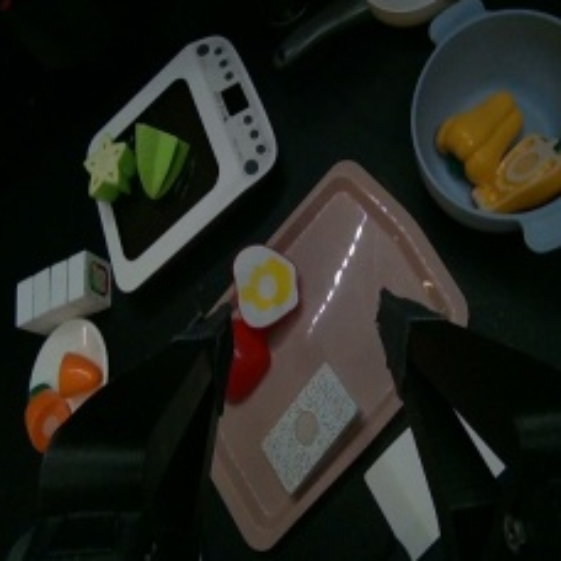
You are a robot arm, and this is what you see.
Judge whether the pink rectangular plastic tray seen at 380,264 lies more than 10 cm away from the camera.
Yes.
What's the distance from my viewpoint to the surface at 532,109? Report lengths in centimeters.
27.6 cm.
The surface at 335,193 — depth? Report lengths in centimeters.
33.1 cm.
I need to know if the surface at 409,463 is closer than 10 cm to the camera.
No.
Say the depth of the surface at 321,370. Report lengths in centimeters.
28.4 cm.
